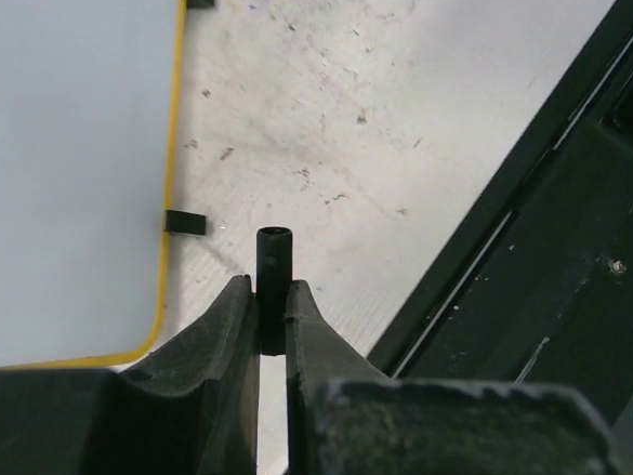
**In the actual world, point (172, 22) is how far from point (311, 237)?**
approx. 165 mm

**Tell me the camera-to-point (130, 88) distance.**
approx. 260 mm

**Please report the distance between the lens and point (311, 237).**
approx. 314 mm

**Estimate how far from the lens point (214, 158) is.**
approx. 312 mm

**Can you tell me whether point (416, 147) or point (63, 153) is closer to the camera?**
point (63, 153)

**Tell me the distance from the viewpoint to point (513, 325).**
approx. 323 mm

